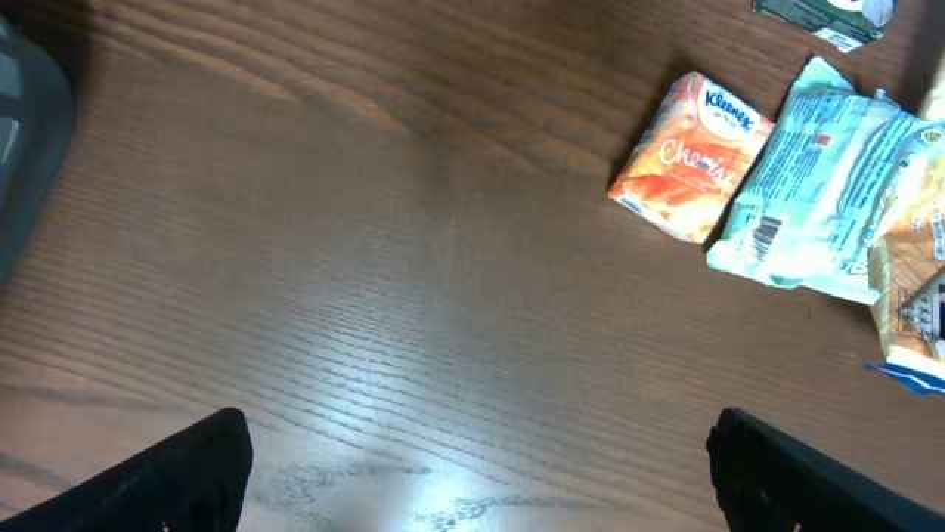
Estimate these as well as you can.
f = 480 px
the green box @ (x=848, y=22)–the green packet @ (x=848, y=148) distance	6.8 cm
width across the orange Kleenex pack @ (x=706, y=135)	5.3 cm
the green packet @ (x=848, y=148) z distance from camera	24.1 cm
